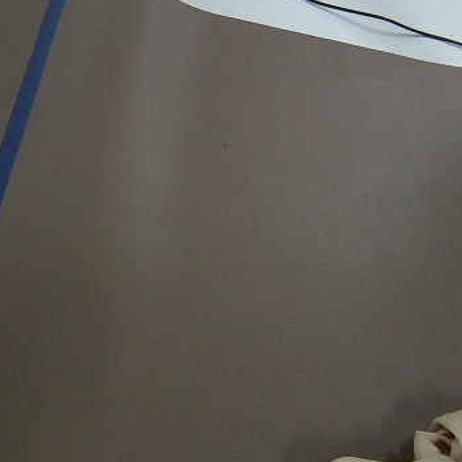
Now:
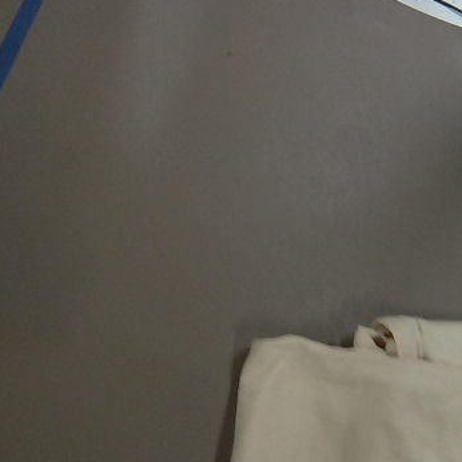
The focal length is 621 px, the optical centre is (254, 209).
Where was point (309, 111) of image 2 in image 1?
[320, 191]
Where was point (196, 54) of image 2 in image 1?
[191, 153]
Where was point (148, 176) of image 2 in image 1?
[158, 300]
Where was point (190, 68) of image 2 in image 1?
[186, 170]
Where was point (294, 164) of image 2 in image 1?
[314, 254]
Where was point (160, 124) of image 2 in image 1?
[163, 238]
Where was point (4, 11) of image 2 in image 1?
out of view
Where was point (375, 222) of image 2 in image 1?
[413, 302]
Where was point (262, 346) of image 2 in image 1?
out of view
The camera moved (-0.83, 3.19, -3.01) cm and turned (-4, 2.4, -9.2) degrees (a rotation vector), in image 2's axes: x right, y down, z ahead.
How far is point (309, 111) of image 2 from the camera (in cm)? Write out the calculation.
Same point in image 1: (320, 191)
Lens distortion: small
With the camera's turn undone = (320, 191) rotated by (4, -2.4, 9.2) degrees = (300, 157)
Disparity in y = 157 - 111 = 46 px
Pixels from centre = 157 - 209 = -52 px
Depth = (focal length * move down - pixels from centre * move ahead) / disparity = (621 * 3.19 - (-52) * (-3.01)) / 46 = (1980.99 - 156.52) / 46 = 1824.47 / 46 = 39.7 cm
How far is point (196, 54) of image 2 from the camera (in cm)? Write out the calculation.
Same point in image 1: (191, 153)
Lens distortion: small
With the camera's turn undone = (191, 153) rotated by (4, -2.4, 9.2) degrees = (177, 97)
Disparity in y = 97 - 54 = 43 px
Pixels from centre = 97 - 209 = -112 px
Depth = (focal length * move down - pixels from centre * move ahead) / disparity = (621 * 3.19 - (-112) * (-3.01)) / 43 = (1980.99 - 337.12) / 43 = 1643.87 / 43 = 38.2 cm
